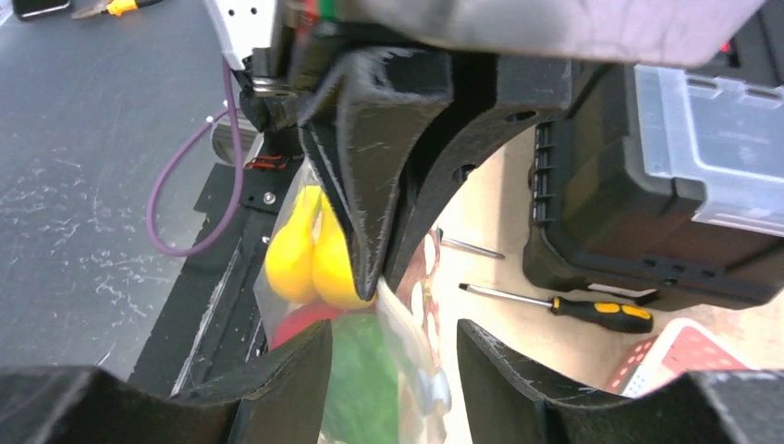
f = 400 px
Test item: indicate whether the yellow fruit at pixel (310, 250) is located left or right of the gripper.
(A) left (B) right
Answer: (A) left
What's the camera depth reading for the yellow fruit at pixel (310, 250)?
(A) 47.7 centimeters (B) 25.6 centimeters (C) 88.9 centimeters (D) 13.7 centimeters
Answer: (B) 25.6 centimeters
